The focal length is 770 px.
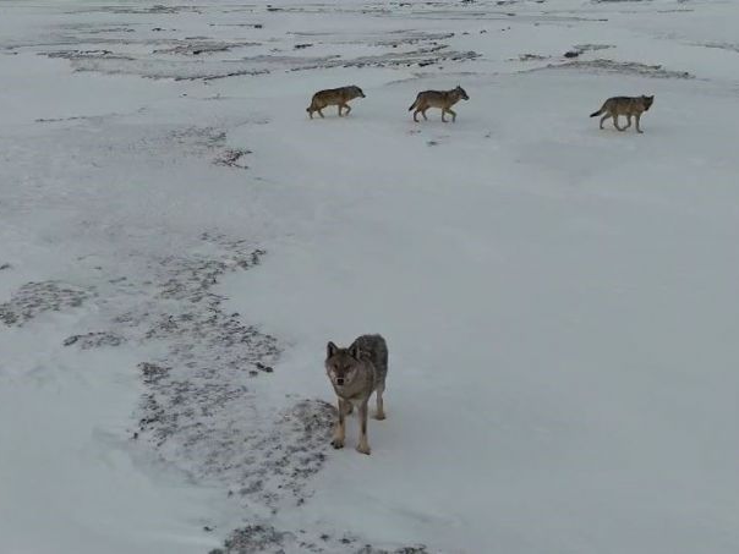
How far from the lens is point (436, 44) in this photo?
44.8 m

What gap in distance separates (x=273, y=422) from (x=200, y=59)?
34.8 meters

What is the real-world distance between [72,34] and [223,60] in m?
19.4

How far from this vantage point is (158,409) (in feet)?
27.2

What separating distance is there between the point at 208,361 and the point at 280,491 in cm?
281

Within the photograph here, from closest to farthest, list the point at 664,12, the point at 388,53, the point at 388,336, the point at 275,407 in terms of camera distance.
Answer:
the point at 275,407 < the point at 388,336 < the point at 388,53 < the point at 664,12

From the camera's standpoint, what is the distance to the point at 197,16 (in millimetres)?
73347

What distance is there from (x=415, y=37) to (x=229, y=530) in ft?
156

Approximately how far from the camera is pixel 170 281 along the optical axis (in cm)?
1189

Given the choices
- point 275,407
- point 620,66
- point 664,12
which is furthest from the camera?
point 664,12

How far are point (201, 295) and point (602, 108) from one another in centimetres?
1353

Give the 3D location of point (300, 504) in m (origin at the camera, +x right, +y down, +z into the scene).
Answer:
(-0.62, 2.04, 6.88)

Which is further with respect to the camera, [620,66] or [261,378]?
[620,66]

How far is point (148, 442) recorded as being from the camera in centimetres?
770

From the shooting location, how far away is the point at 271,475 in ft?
23.8

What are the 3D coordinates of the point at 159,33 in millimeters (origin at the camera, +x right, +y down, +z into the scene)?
(-14984, -17383, 54157)

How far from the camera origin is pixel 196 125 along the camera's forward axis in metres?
23.6

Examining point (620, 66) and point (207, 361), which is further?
point (620, 66)

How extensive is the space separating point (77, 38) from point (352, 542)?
50607 millimetres

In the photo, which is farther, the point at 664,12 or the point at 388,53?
the point at 664,12

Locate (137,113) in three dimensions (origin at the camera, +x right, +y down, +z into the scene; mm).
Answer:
(-7825, -5532, 25556)

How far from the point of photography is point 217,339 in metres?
10.0

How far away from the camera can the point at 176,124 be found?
23752 mm
